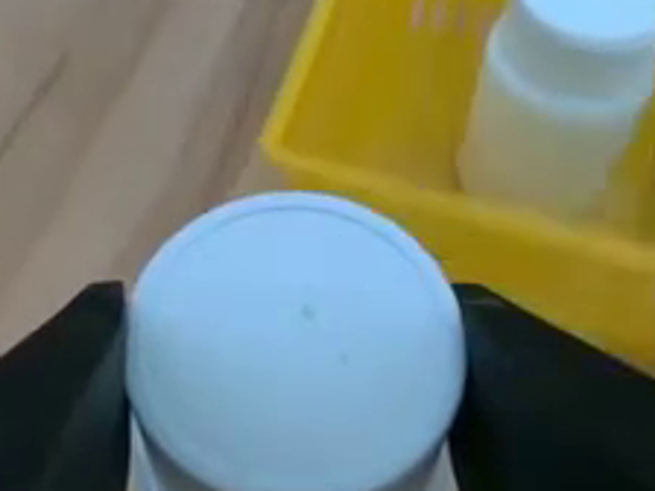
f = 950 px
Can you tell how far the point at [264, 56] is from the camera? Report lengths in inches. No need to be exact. Roughly 12 in from the viewpoint.
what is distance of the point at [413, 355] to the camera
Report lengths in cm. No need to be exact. Roughly 10 cm from the viewpoint.
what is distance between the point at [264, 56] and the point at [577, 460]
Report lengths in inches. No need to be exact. It's about 10 in.
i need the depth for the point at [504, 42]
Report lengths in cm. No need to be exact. Somewhere near 23 cm.
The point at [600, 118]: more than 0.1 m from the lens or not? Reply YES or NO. YES
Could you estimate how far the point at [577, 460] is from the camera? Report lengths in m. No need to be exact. Somewhere near 0.08 m.
